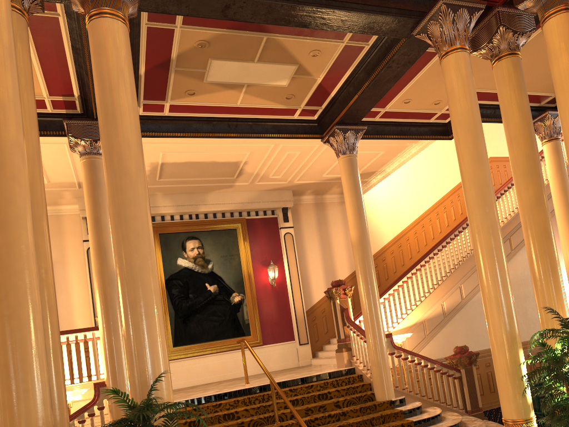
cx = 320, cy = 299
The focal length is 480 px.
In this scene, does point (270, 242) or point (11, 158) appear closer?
point (11, 158)

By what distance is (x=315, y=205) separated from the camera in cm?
1411

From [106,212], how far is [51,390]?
13.2 feet

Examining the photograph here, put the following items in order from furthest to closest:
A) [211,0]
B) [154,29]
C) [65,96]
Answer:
[65,96] > [154,29] > [211,0]

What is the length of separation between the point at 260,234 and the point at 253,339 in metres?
2.84

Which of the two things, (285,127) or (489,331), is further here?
(285,127)

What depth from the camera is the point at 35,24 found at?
215 inches

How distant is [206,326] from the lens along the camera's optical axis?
1226 centimetres

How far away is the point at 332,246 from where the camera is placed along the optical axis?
557 inches

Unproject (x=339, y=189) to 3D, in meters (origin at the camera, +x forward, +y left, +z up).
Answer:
(13.86, -0.43, 3.16)

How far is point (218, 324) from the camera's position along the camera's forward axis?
12.4 meters

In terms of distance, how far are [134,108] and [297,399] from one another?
544 cm

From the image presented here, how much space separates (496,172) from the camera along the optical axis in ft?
55.2

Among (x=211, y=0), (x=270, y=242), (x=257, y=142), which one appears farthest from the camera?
(x=270, y=242)

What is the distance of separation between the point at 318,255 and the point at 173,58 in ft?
26.2

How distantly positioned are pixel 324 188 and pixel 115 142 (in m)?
9.66

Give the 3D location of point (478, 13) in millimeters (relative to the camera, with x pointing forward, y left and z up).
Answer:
(5865, -1841, 3470)

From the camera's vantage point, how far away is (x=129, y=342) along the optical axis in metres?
4.10

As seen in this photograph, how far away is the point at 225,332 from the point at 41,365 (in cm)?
931

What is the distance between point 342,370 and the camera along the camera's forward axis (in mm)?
9368

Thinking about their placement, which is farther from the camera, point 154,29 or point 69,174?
point 69,174

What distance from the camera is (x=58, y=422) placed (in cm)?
382

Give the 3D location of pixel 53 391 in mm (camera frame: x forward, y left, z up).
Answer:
(3821, 2121, -723)
